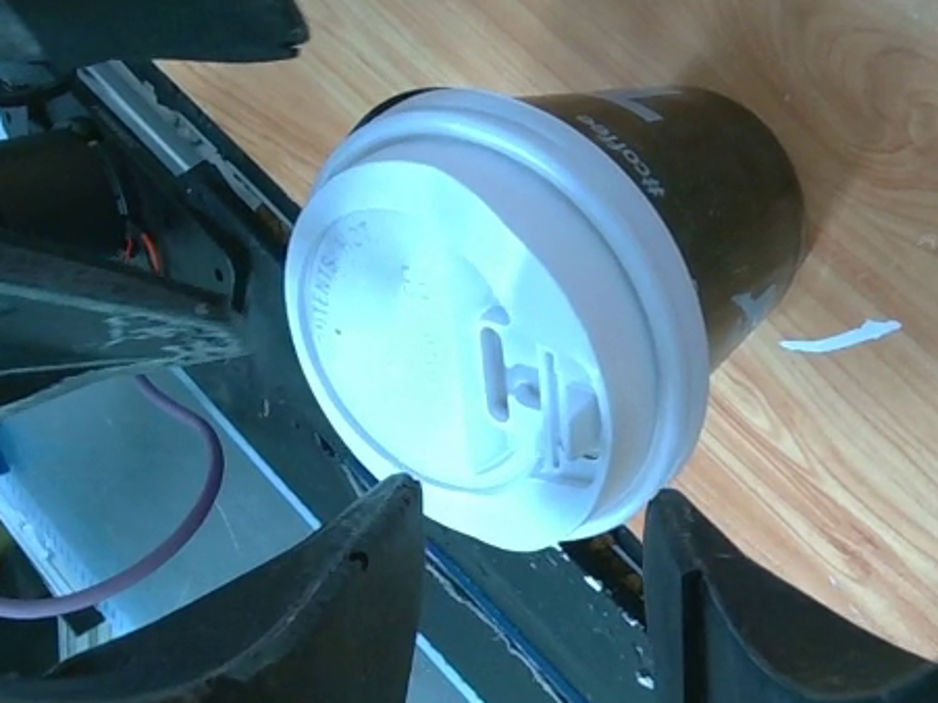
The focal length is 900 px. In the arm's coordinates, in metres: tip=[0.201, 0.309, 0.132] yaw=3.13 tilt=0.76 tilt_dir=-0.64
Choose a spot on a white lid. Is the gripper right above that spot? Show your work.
White lid: pixel (496, 342)
Going straight down, the gripper lands at: (565, 473)
Error right in the picture ≈ -0.016 m
Error up in the picture ≈ 0.021 m
Picture right, in the arm's axes = (cos(yaw), sin(yaw)) = (cos(3.13), sin(3.13)) = (-1.000, 0.012)
Picture up, in the arm's axes = (-sin(yaw), cos(yaw)) = (-0.012, -1.000)
Move = error right · picture right + error up · picture up = -0.016 · (-1.000, 0.012) + 0.021 · (-0.012, -1.000) = (0.016, -0.021) m
New position = tip + move = (0.201, 0.309) + (0.016, -0.021) = (0.217, 0.288) m
Length of the move = √(0.016² + (-0.021)²) = 0.026 m
Lined up (within 0.02 m)? 0.026 ≥ 0.02, so no
